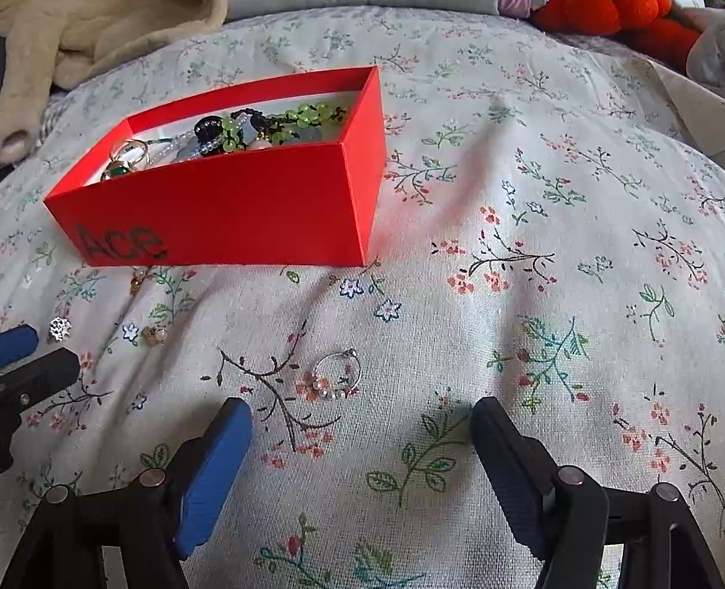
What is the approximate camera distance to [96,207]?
5.63 inches

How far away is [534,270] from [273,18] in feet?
2.041

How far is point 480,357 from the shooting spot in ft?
0.406

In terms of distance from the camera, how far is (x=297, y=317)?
139 millimetres

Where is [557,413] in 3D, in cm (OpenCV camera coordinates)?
(6.6, 4.0, 10.6)

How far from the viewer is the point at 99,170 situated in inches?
7.03

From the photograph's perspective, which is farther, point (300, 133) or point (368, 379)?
point (300, 133)

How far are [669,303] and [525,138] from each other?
14.5 centimetres

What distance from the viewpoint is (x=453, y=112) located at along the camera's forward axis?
243 millimetres

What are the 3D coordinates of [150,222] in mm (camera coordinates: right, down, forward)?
(-99, -34, 147)

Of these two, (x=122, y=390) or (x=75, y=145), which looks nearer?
(x=122, y=390)

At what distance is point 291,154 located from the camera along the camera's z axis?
112 millimetres

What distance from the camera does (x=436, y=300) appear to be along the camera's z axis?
13.7 centimetres

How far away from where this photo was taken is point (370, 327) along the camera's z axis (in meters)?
0.132

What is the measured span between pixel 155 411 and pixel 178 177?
0.089m

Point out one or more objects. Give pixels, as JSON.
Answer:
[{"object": "beige blanket", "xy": [97, 22]}, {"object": "pearl hoop earring", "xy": [336, 374]}, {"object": "orange pumpkin plush", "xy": [611, 5]}]

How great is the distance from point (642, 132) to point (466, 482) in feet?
1.090

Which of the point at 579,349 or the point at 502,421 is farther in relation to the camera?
the point at 579,349
